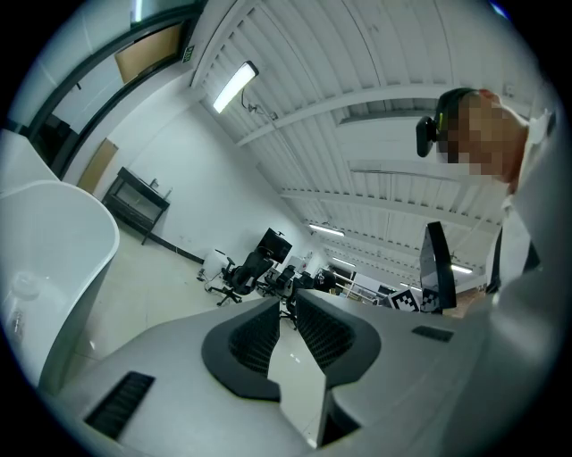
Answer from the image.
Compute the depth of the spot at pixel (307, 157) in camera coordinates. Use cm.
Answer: 234.1 centimeters
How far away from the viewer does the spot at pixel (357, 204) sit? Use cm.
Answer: 243.5 centimeters
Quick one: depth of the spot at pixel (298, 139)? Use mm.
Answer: 2066 millimeters
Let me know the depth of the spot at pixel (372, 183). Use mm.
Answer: 2016 millimeters
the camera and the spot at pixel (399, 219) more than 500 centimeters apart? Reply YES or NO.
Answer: NO
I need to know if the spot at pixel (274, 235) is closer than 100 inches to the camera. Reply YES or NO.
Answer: NO
